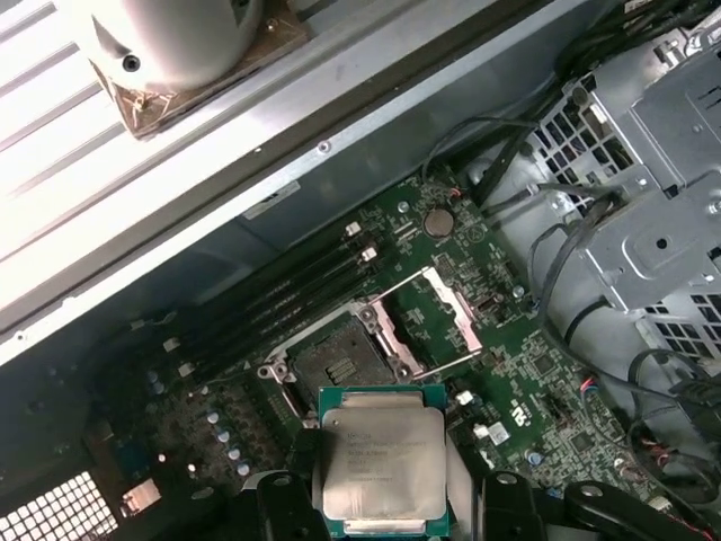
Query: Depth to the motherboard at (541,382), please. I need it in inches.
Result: About 12.2 in.
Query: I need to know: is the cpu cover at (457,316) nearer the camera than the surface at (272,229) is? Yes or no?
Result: no
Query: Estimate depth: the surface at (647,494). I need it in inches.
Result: I'd say 11.9 in.
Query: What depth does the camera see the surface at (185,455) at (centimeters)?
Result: Approximately 31.1 cm.
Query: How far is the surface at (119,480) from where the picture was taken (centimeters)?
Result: About 29.3 cm from the camera.
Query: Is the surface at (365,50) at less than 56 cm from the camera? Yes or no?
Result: yes
